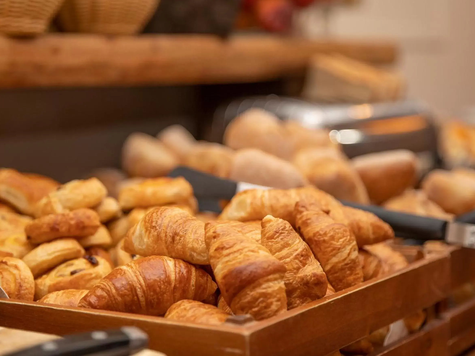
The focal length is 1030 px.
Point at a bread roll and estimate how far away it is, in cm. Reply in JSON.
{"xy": [146, 156], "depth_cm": 139.8}
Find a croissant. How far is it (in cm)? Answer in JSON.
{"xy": [149, 286], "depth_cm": 93.4}
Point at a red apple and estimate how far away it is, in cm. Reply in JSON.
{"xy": [274, 12], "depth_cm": 170.9}
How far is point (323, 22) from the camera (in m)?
2.084
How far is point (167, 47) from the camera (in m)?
1.458
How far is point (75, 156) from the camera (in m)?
1.537
